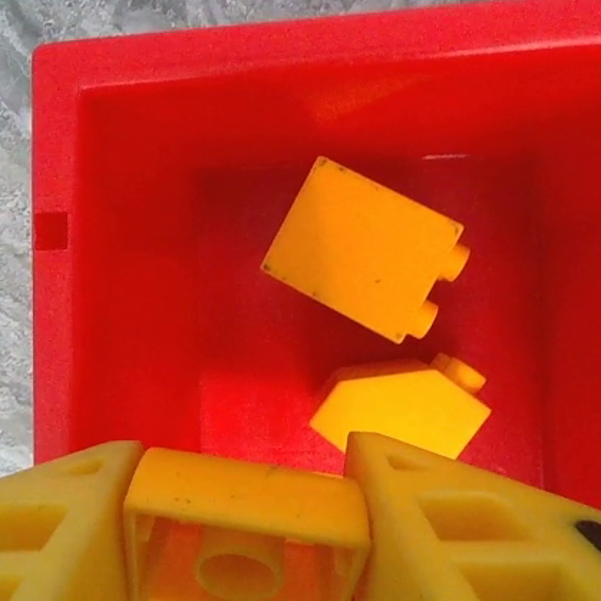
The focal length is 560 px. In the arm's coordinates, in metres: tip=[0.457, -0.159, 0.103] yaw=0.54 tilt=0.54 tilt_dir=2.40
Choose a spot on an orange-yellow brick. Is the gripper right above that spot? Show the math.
Orange-yellow brick: at (247, 537)
Where the gripper would land: (240, 469)
Gap right in the image: about 0.004 m
Gap up in the image: about -0.003 m
Image right, in the arm's axes = (cos(yaw), sin(yaw)) = (cos(0.54), sin(0.54)) = (0.858, 0.514)
Image up, in the arm's axes = (-sin(yaw), cos(yaw)) = (-0.514, 0.858)
Move = gap right * image right + gap up * image up = 0.004 * (0.858, 0.514) + (-0.003) * (-0.514, 0.858) = (0.005, -0.001) m
Target = tip + move = (0.457, -0.159) + (0.005, -0.001) = (0.462, -0.160) m
Length of the move = sqrt(0.005^2 + (-0.001)^2) = 0.005 m
Lined up (within 0.02 m)? 0.005 < 0.02, so yes
